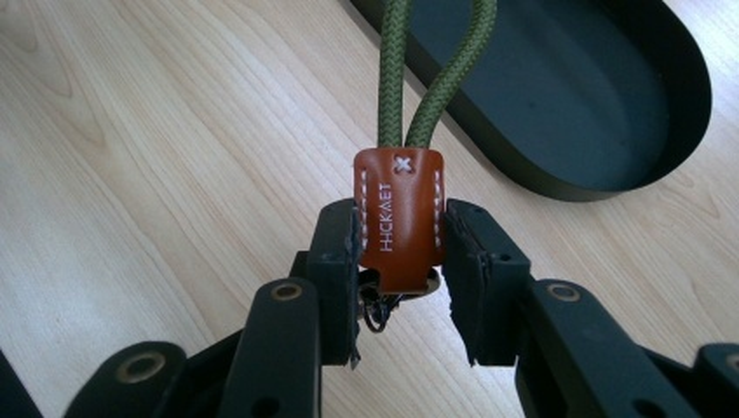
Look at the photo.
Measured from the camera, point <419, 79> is 255 millimetres away.
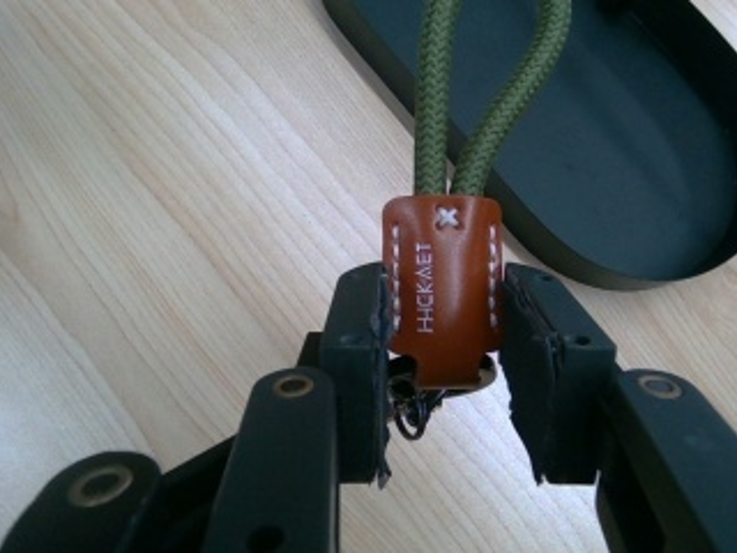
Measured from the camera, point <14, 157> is 248 millimetres away.
